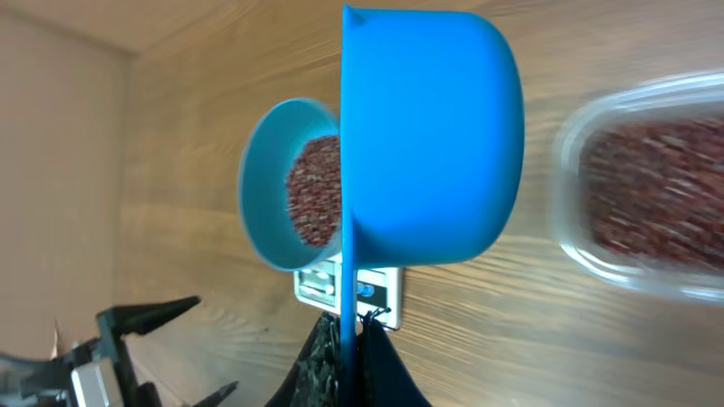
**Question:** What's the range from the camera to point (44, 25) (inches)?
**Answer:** approx. 31.4 in

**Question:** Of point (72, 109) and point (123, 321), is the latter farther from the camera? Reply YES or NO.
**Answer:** NO

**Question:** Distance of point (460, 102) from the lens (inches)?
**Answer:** approx. 3.4 in

